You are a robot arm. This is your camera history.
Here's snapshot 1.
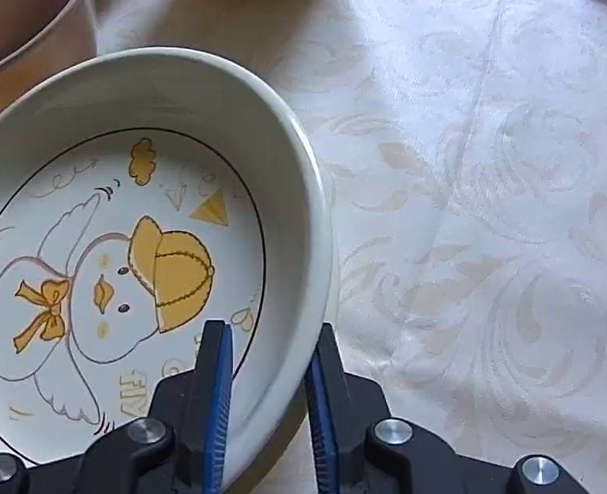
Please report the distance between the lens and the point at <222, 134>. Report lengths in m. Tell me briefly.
Depth: 0.161 m.
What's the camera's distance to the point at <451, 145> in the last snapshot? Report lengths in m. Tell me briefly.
0.191 m, roughly.
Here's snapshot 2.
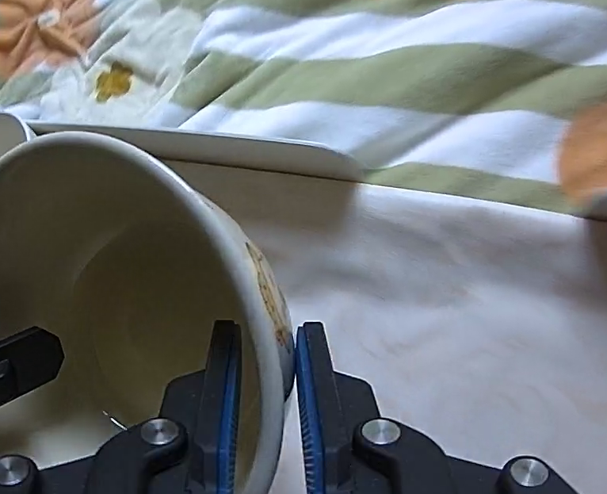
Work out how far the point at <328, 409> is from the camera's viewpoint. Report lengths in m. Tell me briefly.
Roughly 0.083 m from the viewpoint.
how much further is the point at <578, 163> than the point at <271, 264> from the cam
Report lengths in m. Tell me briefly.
Roughly 0.143 m farther from the camera.
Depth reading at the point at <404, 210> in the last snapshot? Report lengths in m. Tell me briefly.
Approximately 0.215 m.
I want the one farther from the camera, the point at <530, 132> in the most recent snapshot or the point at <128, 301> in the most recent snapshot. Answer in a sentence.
It's the point at <530, 132> in the most recent snapshot.
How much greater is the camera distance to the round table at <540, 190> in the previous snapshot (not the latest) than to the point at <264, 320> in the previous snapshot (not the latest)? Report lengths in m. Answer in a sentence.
The round table at <540, 190> in the previous snapshot (not the latest) is farther by 0.039 m.
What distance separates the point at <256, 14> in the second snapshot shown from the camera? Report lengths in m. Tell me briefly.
Estimated at 0.509 m.
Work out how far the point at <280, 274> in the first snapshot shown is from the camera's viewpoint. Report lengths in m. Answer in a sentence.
The point at <280, 274> in the first snapshot shown sits about 0.141 m away.
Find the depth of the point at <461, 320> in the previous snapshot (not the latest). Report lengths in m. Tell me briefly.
Roughly 0.163 m.
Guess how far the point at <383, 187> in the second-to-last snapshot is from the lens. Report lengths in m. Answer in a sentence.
Its depth is about 0.187 m.
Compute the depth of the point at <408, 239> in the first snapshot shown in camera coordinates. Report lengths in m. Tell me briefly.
About 0.177 m from the camera.
